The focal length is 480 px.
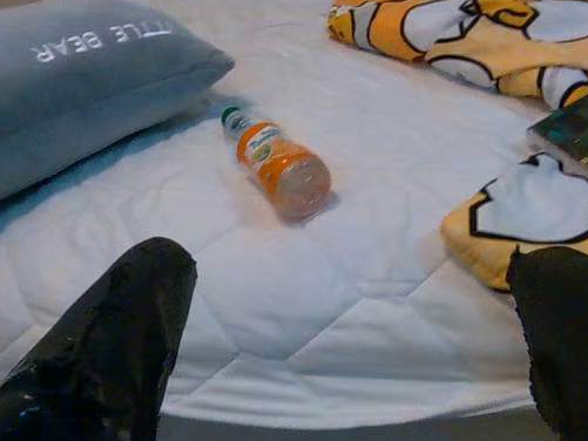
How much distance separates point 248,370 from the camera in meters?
0.365

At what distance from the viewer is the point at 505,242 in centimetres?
31.5

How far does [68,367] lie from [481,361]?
31.5cm

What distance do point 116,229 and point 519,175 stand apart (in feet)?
1.150

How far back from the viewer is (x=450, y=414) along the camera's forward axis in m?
0.324

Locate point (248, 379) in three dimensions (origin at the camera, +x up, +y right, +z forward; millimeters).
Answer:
(-120, -34, 365)

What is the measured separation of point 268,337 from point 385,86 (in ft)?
1.109

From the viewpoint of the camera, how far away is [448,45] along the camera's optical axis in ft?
1.710

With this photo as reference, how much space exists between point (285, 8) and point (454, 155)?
1.800 feet

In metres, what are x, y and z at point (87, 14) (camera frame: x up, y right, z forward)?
(0.209, -0.209, 0.502)

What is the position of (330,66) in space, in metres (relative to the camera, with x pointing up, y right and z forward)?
(0.200, 0.047, 0.627)

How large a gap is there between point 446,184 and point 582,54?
196 mm

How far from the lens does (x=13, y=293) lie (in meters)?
0.434

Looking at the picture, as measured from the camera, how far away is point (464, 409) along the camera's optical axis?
1.062 ft

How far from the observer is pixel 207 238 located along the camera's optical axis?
1.378 ft

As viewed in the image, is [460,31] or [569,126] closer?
[569,126]

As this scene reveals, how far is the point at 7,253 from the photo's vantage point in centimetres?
45.9

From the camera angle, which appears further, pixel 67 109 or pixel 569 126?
pixel 67 109

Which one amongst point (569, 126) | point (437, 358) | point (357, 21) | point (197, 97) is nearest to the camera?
point (437, 358)

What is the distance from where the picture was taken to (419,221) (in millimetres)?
378

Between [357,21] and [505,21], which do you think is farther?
[357,21]

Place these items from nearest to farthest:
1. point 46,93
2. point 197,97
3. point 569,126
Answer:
1. point 569,126
2. point 46,93
3. point 197,97

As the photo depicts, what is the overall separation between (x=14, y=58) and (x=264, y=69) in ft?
0.989
